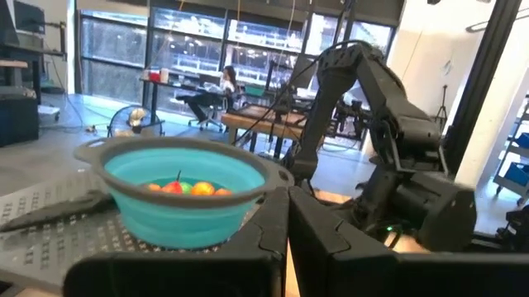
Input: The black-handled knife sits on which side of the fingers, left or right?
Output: Left.
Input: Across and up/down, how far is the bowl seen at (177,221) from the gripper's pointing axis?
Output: 9.4 centimetres left, 9.2 centimetres down.
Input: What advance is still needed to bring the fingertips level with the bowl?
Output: 11.6 centimetres.
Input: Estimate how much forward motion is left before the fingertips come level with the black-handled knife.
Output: 18.6 centimetres.
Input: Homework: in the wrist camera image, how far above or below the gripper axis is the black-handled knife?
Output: 11.3 centimetres down.
